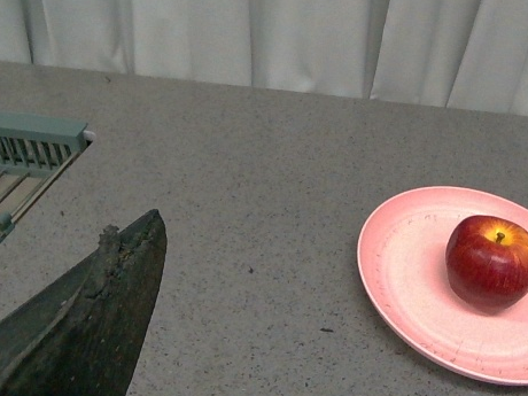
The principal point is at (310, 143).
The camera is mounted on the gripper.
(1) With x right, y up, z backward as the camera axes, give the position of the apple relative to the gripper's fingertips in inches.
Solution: (5.6, -2.8, -11.2)
